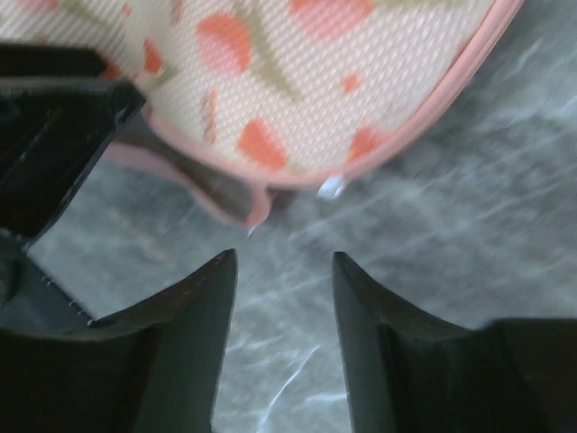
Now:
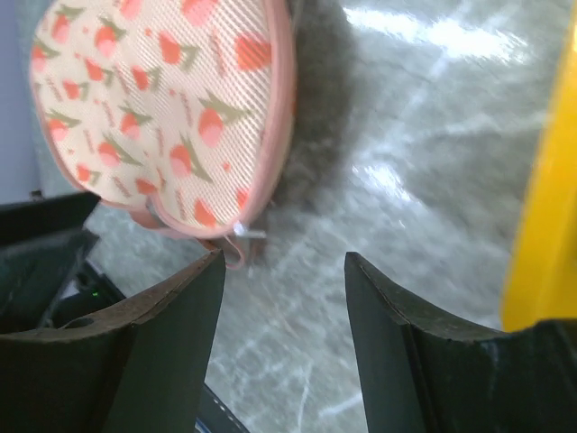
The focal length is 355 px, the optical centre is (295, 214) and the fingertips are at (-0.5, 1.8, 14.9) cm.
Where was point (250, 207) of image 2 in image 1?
[370, 160]
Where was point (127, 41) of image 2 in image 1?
out of view
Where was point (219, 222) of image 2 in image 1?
[290, 166]
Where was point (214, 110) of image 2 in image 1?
out of view
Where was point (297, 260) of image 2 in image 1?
[341, 227]
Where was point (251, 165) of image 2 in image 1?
[410, 96]
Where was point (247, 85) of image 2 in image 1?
out of view
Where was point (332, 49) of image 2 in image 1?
out of view
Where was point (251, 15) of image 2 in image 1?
out of view
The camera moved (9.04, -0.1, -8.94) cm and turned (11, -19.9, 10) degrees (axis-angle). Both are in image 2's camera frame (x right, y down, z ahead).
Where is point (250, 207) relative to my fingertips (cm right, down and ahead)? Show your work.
In image 1: (370, 160)
Lens distortion: small
Without the rotation = (370, 160) rotated by (-11, 19.9, -10) degrees = (506, 201)
Shift in x = 506 - 250 = 256 px
Pixels from centre = 506 - 295 = 211 px
Depth = (focal length · move right - pixels from centre · move ahead) / shift = (355 · 9.04 - 211 · (-8.94)) / 256 = (3209.2 - (-1886.34)) / 256 = 5095.54 / 256 = 19.9 cm
Right of the camera = (x - centre x) · depth / focal length = (250 - 295) · 19.9 / 355 = -2.5 cm
Down from the camera = (y - centre y) · depth / focal length = (207 - 214) · 19.9 / 355 = -0.4 cm
From the fingertips = (right, down, depth) - fingertips = (-2.5, -0.4, 19.9) - (-0.5, 1.8, 14.9) = (-2.0, -2.2, 5.0) cm
Would the fingertips close on that exact spot? no
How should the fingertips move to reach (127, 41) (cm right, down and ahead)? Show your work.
In image 1: out of view, so can't triangulate
Depth ≈ 23.8 cm
Right of the camera ≈ -11.4 cm
Down from the camera ≈ -11.8 cm
From the fingertips = (right, down, depth) - fingertips = (-11.4, -11.8, 23.8) - (-0.5, 1.8, 14.9) = (-10.9, -13.6, 8.9) cm
Would the fingertips close on that exact spot? no
